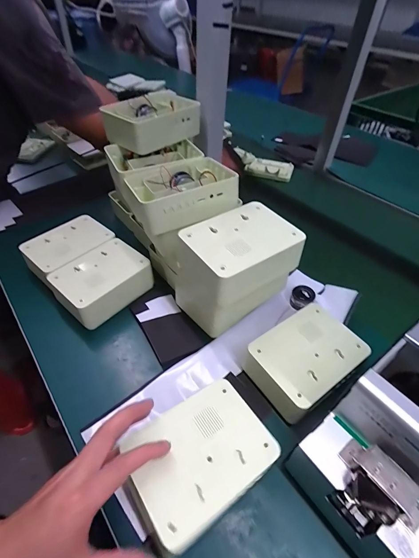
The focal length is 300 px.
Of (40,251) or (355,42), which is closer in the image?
(40,251)

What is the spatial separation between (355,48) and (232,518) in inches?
35.38

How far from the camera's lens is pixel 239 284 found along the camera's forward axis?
14.05 inches

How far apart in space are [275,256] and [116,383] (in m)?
0.28

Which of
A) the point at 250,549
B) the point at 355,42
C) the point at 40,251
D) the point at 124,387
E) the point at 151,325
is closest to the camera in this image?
the point at 250,549

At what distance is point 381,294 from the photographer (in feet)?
1.88

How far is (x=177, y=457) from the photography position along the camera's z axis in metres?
0.29

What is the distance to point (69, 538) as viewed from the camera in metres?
0.23

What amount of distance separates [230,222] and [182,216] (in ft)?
0.21

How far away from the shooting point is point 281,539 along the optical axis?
0.31 m

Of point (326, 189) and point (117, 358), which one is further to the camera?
point (326, 189)

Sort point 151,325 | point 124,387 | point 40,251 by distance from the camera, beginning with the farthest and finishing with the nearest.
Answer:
point 40,251 → point 151,325 → point 124,387

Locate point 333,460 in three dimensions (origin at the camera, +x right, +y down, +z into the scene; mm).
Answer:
(117, 173, 285)

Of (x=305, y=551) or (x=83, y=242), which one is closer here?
(x=305, y=551)

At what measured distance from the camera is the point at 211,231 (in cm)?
38.8

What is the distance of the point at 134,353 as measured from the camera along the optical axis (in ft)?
1.46

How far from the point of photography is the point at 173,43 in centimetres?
186.9

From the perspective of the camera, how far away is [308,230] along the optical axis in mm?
917

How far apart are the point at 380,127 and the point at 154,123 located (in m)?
1.11

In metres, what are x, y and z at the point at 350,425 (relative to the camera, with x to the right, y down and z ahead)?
(0.141, 0.147, 0.301)

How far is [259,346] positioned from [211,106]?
0.40 meters

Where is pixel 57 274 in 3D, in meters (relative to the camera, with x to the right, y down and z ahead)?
(-0.245, -0.007, 0.482)

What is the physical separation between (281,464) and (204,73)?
21.76 inches
